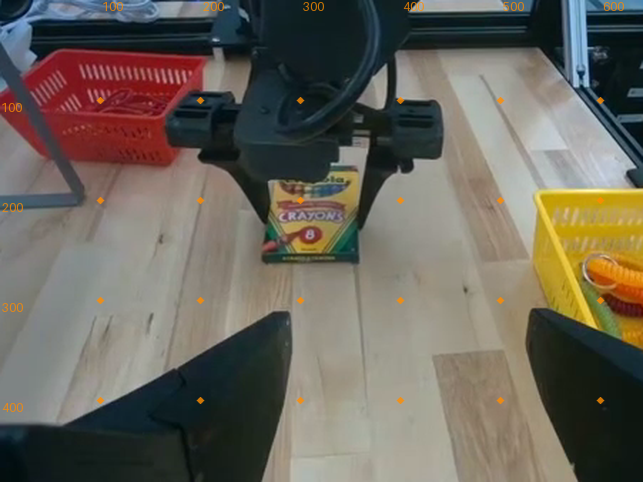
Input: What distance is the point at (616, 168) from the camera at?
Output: Looks like 40.2 centimeters.
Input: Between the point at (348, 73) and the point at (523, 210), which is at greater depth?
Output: The point at (523, 210), by depth.
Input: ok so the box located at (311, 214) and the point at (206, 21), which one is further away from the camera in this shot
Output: The point at (206, 21) lies farther out.
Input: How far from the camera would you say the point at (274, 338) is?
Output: That's 9.1 centimeters.
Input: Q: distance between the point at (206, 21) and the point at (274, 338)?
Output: Just about 62.7 centimeters.
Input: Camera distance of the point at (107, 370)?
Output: Around 29.3 centimeters.
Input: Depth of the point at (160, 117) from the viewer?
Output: About 39.4 centimeters from the camera.
